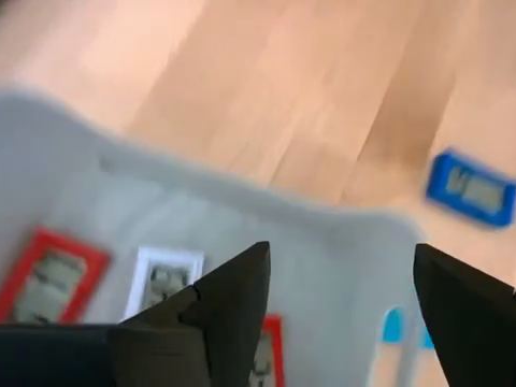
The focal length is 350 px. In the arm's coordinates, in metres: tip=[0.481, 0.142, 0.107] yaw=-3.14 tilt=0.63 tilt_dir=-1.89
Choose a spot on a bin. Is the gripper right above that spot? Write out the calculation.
Bin: at (176, 215)
Going straight down, the gripper lands at: (286, 271)
Offset right in the picture ≈ -0.066 m
Offset up in the picture ≈ 0.031 m
Picture right, in the arm's axes = (cos(yaw), sin(yaw)) = (cos(-3.14), sin(-3.14)) = (-1.000, -0.002)
Picture up, in the arm's axes = (-sin(yaw), cos(yaw)) = (0.002, -1.000)
Move = offset right × picture right + offset up × picture up = -0.066 × (-1.000, -0.002) + 0.031 × (0.002, -1.000) = (0.066, -0.031) m
New position = tip + move = (0.481, 0.142) + (0.066, -0.031) = (0.547, 0.111) m
Length of the move = √(0.066² + (-0.031)²) = 0.073 m
Lined up (within 0.02 m)? 0.073 ≥ 0.02, so no
